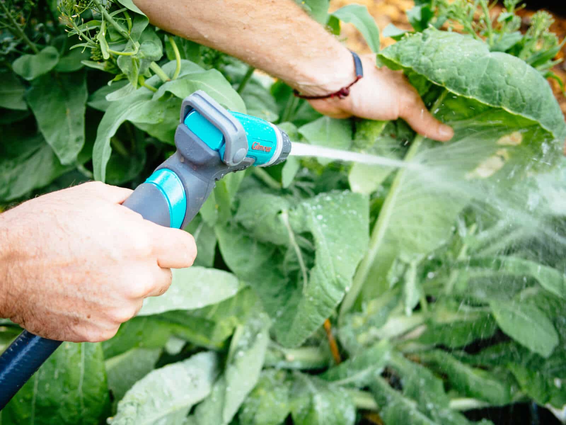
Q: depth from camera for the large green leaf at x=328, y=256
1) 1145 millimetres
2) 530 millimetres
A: 2
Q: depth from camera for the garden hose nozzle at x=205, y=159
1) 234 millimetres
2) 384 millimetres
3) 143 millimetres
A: 2
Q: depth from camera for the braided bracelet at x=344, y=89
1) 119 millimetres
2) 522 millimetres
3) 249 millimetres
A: 2
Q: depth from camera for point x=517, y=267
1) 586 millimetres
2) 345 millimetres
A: 1
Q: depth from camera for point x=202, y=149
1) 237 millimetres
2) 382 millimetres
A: 2
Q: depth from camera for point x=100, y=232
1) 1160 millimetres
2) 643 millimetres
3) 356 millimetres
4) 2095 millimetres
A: 3
